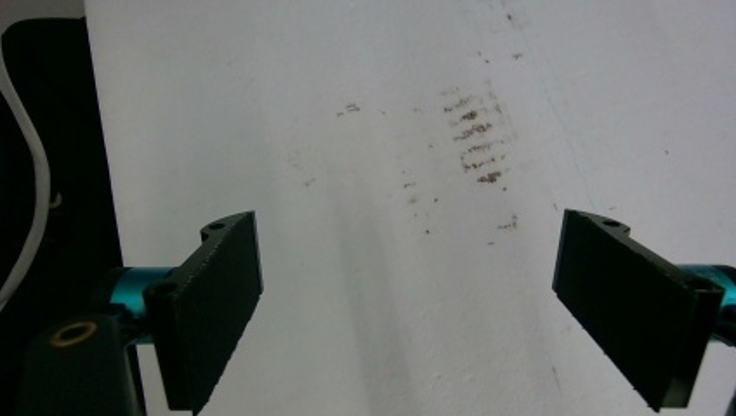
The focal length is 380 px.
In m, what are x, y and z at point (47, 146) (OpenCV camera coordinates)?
(-0.279, -0.053, 0.327)

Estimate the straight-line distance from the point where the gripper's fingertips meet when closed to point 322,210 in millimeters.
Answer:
136

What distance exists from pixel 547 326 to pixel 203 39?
0.984 ft

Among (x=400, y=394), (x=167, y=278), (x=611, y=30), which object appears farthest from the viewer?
(x=611, y=30)

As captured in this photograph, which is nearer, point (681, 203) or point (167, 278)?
point (167, 278)

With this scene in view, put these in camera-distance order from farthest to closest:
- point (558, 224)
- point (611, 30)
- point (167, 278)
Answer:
point (611, 30) > point (558, 224) > point (167, 278)

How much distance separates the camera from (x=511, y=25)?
0.276 m

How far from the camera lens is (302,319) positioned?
0.753 ft

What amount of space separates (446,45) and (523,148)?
0.091 m

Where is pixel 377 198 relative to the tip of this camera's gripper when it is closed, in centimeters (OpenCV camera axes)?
(-0.2, -1.2, 13.4)

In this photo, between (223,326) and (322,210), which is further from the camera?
(322,210)

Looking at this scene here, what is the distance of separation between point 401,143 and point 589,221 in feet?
0.568

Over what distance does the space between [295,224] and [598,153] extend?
212 mm

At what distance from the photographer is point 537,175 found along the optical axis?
10.00 inches

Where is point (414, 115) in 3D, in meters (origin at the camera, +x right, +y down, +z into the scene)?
(0.032, -0.063, 0.259)

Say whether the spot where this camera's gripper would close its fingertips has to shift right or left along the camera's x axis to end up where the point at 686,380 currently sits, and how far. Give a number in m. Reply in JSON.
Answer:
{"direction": "right", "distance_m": 0.049}

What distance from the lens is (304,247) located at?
23.8 centimetres

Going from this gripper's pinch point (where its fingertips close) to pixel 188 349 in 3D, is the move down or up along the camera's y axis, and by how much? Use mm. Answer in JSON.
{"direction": "down", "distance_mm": 19}

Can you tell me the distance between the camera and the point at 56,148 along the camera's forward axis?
0.327 m

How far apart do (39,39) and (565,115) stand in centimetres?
45.7

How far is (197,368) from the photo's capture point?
0.230ft

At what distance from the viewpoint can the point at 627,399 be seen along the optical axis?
0.751 ft

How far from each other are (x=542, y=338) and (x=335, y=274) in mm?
135

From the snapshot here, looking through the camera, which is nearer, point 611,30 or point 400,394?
point 400,394

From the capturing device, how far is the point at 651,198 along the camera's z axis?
255mm

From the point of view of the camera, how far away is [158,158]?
24.6 cm

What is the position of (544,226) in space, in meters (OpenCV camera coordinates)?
(0.116, 0.012, 0.248)
